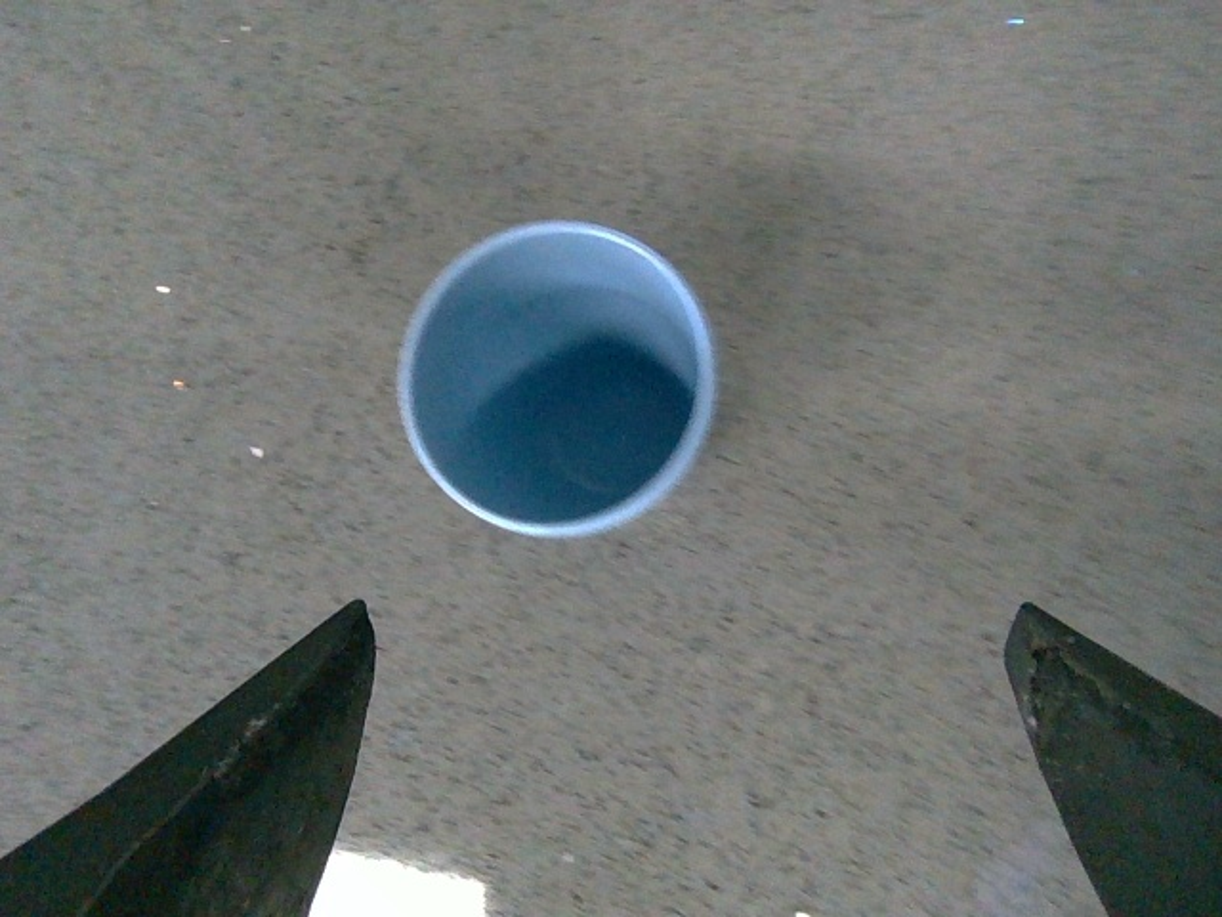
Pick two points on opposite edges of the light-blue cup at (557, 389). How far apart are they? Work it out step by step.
True span ≈ 7.7 cm
Endpoints: (557, 222), (557, 535)
Span in the image = 535 - 222 = 313 px
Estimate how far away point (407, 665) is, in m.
0.284
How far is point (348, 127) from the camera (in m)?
0.321
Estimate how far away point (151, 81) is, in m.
0.337
